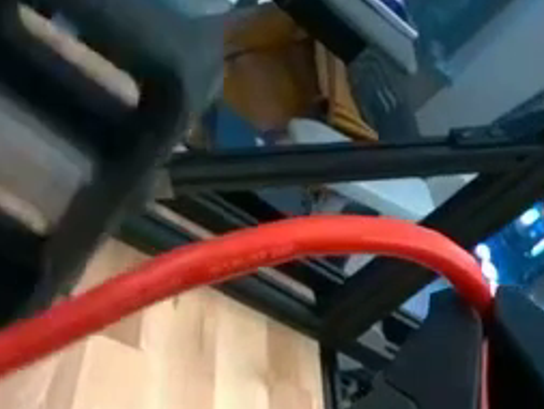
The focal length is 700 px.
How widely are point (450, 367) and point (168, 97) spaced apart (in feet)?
0.173

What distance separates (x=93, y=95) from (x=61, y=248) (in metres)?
0.024

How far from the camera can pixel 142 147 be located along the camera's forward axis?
0.102m

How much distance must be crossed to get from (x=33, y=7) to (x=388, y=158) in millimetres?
362

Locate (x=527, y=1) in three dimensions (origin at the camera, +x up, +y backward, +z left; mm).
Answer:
(352, -1142, -440)

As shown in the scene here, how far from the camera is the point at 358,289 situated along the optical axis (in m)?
0.535

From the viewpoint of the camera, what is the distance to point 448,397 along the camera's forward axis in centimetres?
6.6

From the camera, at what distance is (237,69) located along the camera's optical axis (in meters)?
1.258

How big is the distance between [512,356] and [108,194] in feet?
0.197

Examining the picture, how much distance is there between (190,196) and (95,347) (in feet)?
0.476

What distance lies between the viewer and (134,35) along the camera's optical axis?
0.094 meters

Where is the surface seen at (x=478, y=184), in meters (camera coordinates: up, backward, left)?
(0.014, -0.470, -0.144)

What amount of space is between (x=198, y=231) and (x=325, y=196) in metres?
0.410

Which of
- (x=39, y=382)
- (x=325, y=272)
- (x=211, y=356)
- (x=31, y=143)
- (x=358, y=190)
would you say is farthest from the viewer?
(x=358, y=190)

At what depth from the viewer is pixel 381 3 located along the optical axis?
820mm

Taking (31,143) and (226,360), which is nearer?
(31,143)

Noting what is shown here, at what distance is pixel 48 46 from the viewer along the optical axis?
0.104 meters

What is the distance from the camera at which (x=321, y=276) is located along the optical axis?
0.576 metres

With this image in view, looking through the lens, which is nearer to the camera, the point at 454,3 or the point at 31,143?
the point at 31,143

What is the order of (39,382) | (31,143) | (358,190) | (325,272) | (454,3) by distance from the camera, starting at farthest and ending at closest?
(454,3) → (358,190) → (325,272) → (39,382) → (31,143)

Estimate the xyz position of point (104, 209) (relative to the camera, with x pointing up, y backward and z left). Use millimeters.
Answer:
(-1, -106, 23)

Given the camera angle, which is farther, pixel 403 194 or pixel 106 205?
pixel 403 194

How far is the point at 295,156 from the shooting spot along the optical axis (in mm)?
449
